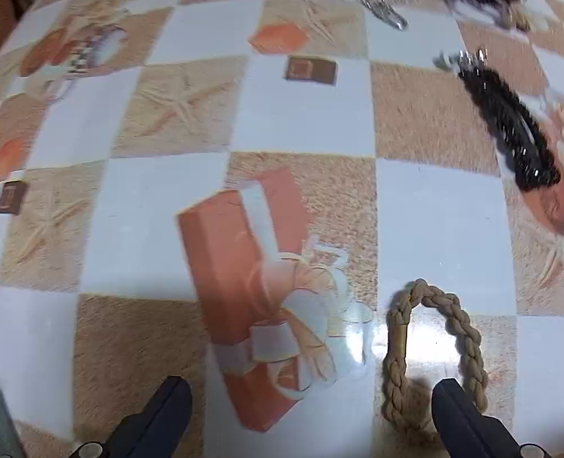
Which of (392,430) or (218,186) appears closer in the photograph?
(392,430)

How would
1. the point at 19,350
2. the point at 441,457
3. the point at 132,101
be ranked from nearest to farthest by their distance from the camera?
1. the point at 441,457
2. the point at 19,350
3. the point at 132,101

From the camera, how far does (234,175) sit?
0.481 feet

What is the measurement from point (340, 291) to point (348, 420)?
0.049 meters

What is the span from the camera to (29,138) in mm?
166

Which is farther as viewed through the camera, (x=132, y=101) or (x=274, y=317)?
(x=132, y=101)

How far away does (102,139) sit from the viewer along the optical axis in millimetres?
160

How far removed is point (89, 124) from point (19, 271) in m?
0.086

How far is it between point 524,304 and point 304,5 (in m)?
0.210

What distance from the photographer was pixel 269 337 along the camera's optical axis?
0.404 ft

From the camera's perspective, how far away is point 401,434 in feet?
0.352

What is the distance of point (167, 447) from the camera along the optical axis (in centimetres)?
8.1

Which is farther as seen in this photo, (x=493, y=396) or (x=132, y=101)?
(x=132, y=101)

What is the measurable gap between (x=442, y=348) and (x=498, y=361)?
0.027 m

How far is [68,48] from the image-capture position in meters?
0.193

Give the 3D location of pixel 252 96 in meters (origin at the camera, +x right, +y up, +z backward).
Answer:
(-0.015, 0.066, -0.162)

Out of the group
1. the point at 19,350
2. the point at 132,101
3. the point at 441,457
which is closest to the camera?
the point at 441,457

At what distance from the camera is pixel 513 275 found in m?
0.125

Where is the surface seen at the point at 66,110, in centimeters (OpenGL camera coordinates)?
(-12.9, 7.6, -17.0)

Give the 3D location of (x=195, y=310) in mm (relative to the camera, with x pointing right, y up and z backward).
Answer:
(-34, -31, -128)

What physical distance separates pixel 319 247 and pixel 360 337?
38 mm

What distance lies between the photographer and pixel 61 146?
16.1 cm

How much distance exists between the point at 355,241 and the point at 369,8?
0.163 meters
